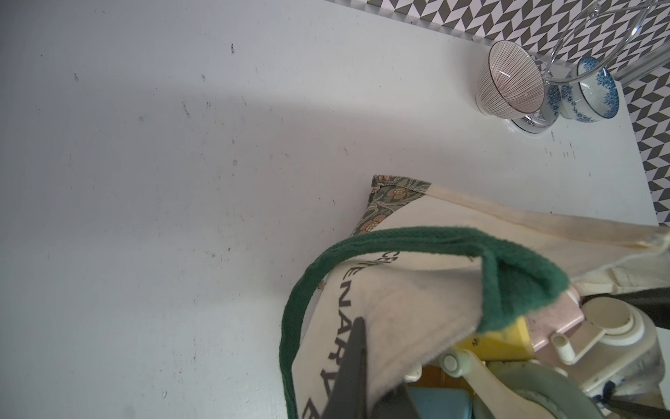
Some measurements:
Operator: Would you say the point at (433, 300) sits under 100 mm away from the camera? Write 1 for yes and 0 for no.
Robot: 1
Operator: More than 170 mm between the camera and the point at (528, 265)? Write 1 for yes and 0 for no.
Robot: 0
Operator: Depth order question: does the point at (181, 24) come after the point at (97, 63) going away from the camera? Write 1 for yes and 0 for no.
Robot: 1
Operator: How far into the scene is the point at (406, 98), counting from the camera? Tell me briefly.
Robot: About 401 mm from the camera.
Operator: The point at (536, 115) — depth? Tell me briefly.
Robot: Its depth is about 446 mm.
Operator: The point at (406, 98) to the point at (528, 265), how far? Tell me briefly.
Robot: They're about 391 mm apart.
